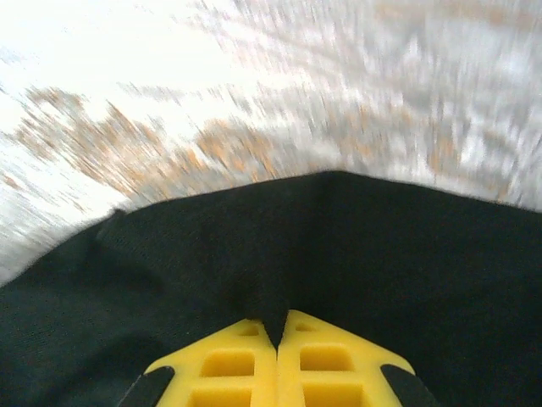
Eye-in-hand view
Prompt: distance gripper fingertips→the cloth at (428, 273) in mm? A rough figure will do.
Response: 51

